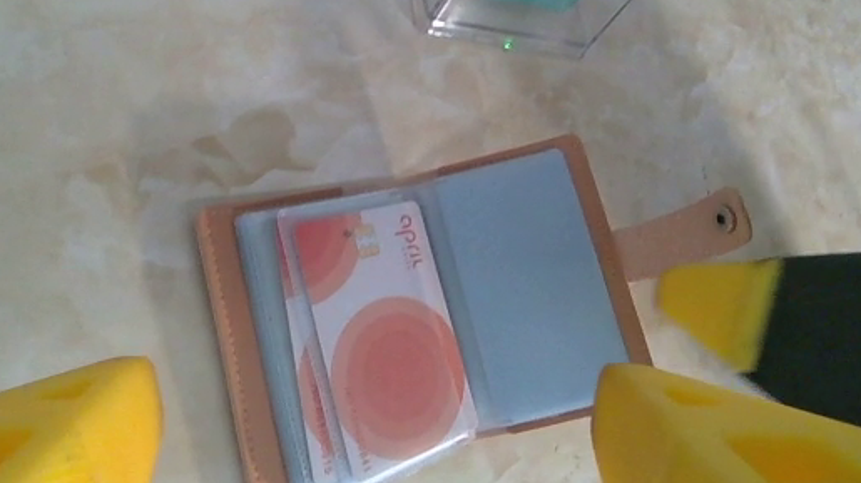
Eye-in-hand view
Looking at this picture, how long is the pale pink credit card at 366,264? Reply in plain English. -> The real-world length of the pale pink credit card at 366,264 comes to approximately 0.086 m.
